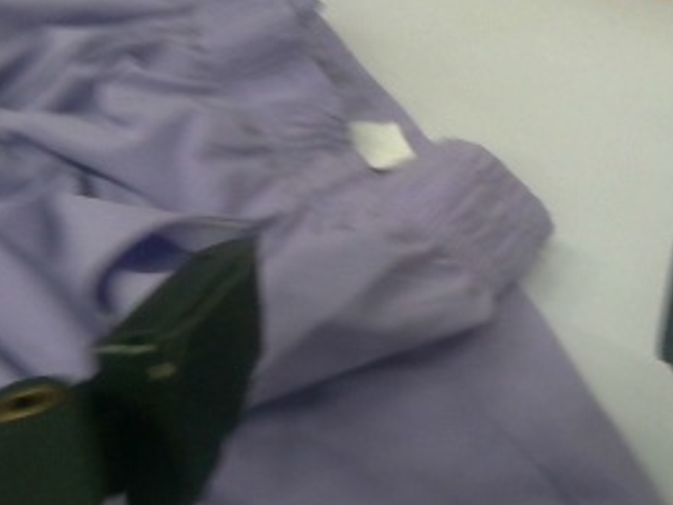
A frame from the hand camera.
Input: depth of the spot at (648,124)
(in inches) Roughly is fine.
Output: about 9 in
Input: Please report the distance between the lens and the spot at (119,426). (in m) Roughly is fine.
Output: about 0.07 m
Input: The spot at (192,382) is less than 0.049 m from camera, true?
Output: nope
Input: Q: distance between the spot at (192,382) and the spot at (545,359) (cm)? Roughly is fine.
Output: about 12 cm
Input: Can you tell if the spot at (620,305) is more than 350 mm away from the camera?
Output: nope
